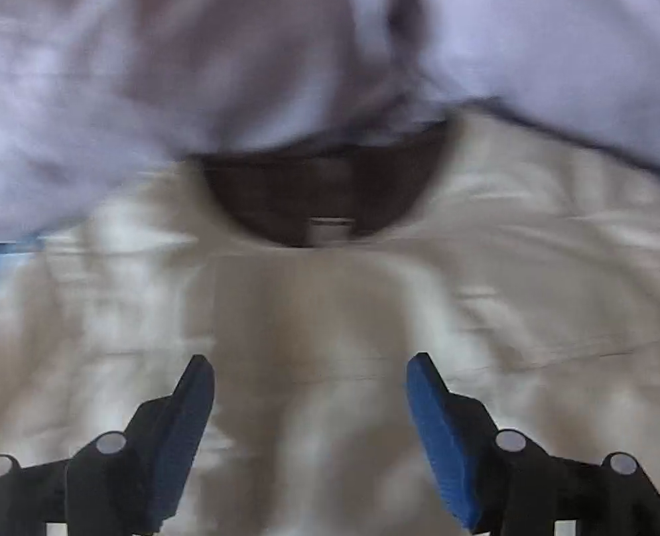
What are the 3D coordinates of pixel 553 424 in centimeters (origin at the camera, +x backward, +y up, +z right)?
(-15.1, -6.9, 9.9)

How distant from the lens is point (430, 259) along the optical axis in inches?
8.59

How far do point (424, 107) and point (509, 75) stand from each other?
0.234ft

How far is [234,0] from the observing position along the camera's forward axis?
0.217m

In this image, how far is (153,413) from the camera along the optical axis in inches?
3.24

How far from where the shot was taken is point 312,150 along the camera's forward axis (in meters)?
0.282

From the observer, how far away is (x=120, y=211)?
0.270 m

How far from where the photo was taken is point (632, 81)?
0.188 metres

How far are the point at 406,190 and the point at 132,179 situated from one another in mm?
210

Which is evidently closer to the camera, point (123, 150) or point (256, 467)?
point (256, 467)

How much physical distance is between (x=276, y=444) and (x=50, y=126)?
0.283 meters

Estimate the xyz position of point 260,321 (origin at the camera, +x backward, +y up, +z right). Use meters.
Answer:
(-0.215, -0.029, -0.037)

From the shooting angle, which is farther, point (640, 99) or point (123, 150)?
point (123, 150)

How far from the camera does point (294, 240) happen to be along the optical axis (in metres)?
0.246

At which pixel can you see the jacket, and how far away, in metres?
(546, 329), 0.181 metres

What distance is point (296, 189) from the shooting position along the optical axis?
0.262m

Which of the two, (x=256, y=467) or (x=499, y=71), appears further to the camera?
(x=499, y=71)

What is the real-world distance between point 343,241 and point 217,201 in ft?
0.306
